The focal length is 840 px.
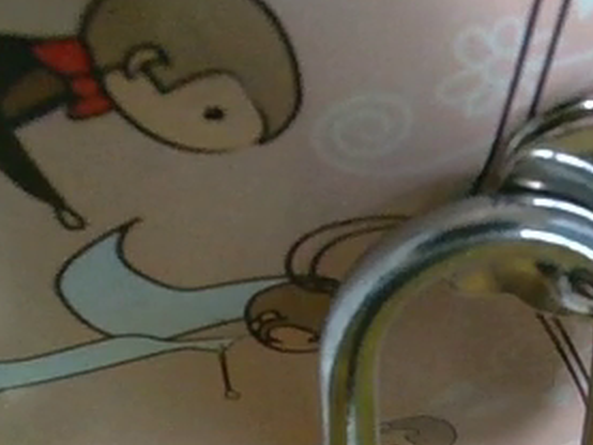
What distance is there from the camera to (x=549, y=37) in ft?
0.152

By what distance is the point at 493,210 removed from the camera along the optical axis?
0.054 meters

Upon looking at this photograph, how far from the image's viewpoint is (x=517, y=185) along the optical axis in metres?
0.055

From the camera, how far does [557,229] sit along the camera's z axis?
0.053 m

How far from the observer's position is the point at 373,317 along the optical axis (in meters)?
0.060

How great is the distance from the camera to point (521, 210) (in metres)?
0.054
